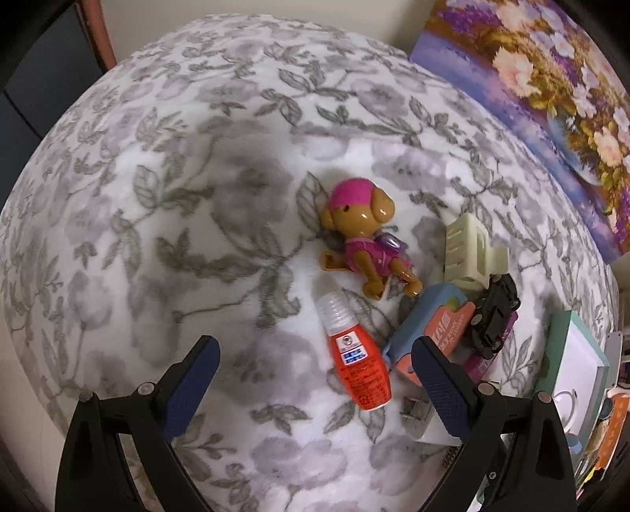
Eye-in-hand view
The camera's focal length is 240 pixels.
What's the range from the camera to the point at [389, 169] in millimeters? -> About 183 mm.
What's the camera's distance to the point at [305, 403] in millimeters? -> Close to 138 mm.
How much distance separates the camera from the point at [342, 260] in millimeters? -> Estimated at 155 mm.
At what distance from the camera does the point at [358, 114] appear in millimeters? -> About 199 mm from the camera.
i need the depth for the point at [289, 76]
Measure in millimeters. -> That's 207 mm.
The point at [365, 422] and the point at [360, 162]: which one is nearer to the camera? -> The point at [365, 422] is closer.
